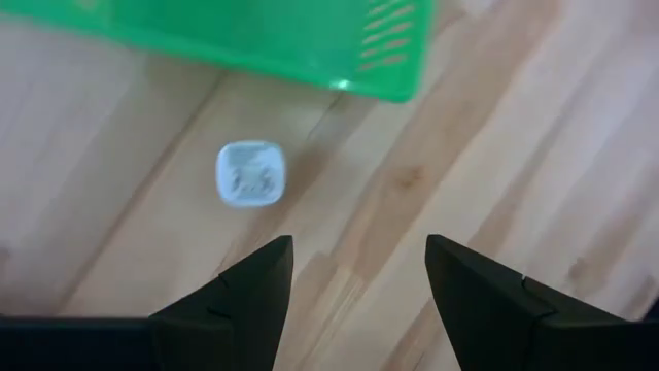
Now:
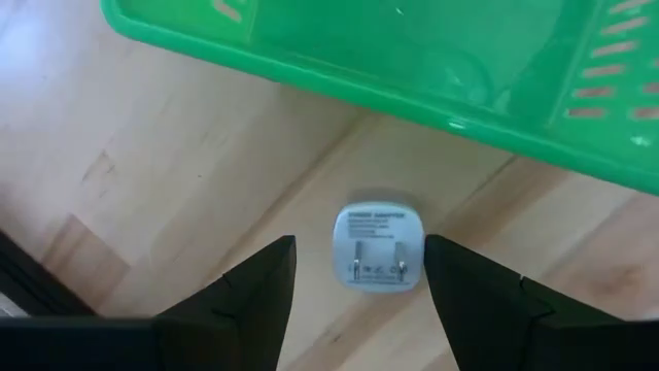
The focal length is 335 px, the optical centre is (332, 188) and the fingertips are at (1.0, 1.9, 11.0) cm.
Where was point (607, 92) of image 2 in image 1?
[373, 51]
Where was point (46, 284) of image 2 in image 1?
out of view
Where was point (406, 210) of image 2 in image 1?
[267, 145]
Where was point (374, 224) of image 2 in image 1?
[247, 156]
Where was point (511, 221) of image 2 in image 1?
[341, 147]
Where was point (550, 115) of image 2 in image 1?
[352, 71]
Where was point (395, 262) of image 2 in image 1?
[265, 181]
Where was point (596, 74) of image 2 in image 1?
[368, 41]
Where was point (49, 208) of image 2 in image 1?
out of view
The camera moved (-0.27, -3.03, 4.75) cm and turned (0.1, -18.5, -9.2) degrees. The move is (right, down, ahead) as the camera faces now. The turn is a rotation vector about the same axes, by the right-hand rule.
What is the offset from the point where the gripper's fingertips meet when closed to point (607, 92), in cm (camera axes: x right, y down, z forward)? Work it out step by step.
In image 1: (373, 51)
Lens distortion: small
Corrected for the turn = (373, 51) rotated by (-0.1, 18.5, 9.2) degrees = (516, 55)
Parallax in x = 516 - 607 = -91 px
Pixels from centre = 516 - 332 = 184 px
Depth = (focal length * move right - pixels from centre * move ahead) / parallax = (335 * (-0.27) - 184 * 4.75) / (-91) = (-90.45 - 874) / (-91) = -964.45 / (-91) = 10.6 cm
Right of the camera = (x - centre x) * depth / focal length = (607 - 332) * 10.6 / 335 = 8.7 cm
Down from the camera = (y - centre y) * depth / focal length = (92 - 188) * 10.6 / 335 = -3.0 cm
Offset = (right, down, depth) - fingertips = (8.7, -3.0, 10.6) - (1.0, 1.9, 11.0) = (7.7, -4.9, -0.4) cm
If I closed now, would that point be between the fingertips? no
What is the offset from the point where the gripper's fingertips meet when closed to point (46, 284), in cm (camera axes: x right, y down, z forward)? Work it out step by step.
In image 1: out of view, so can't triangulate
Estimated depth ~ 16.0 cm
Right of the camera ~ -13.9 cm
Down from the camera ~ 4.7 cm
Offset = (right, down, depth) - fingertips = (-13.9, 4.7, 16.0) - (1.0, 1.9, 11.0) = (-14.9, 2.8, 5.0) cm
If I closed now, would that point be between the fingertips? no
